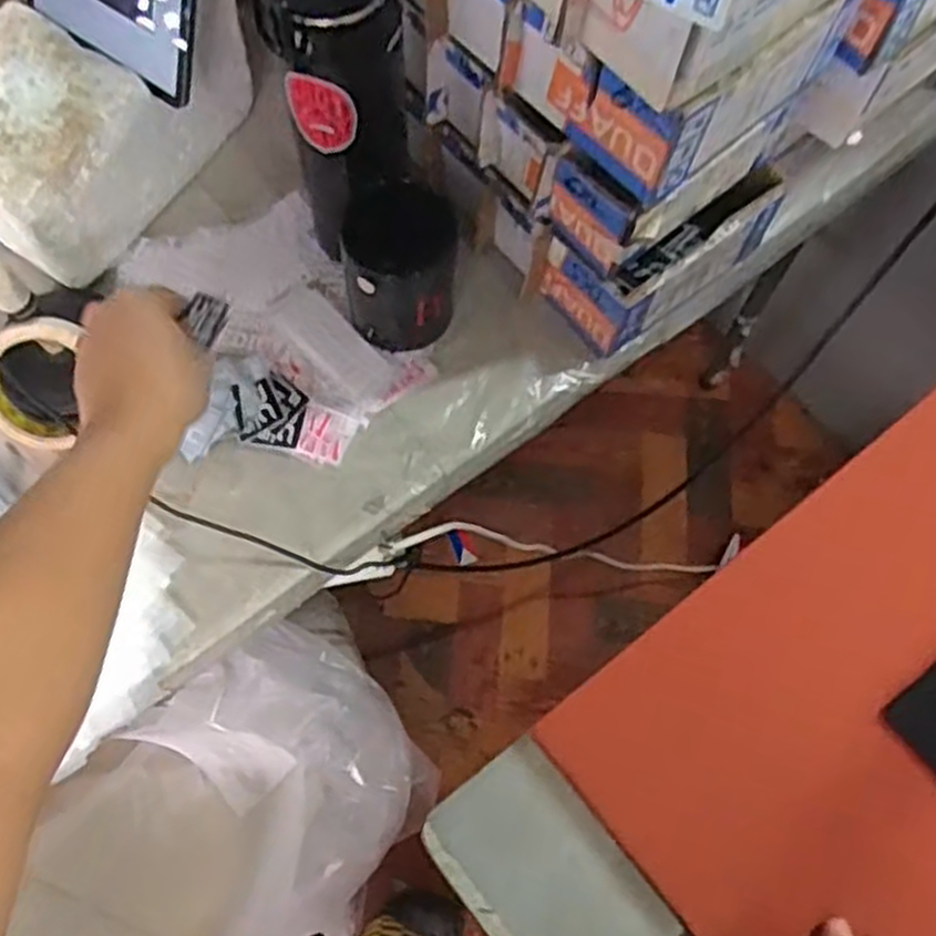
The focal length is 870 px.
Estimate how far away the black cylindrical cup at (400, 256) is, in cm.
62.3
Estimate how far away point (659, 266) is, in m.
0.595
